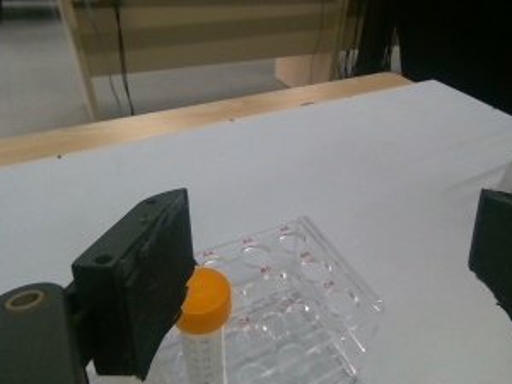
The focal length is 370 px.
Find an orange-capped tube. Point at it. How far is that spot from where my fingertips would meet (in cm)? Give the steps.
Where the fingertips would meet: at (326, 211), depth ~ 11.2 cm
Orange-capped tube: at (207, 304), depth ~ 12.3 cm
Forward = object depth - fingertip depth = 12.3 - 11.2 = 1.1 cm
Right of the fingertips ~ -3.8 cm
Down from the fingertips ~ 3.1 cm
Total distance = sqrt(forward**2 + right**2 + down**2) = sqrt(1.1**2 + (-3.8)**2 + 3.1**2) = 5.0 cm
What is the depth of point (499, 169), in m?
0.440
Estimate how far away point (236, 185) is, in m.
0.375
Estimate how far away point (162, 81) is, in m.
2.241
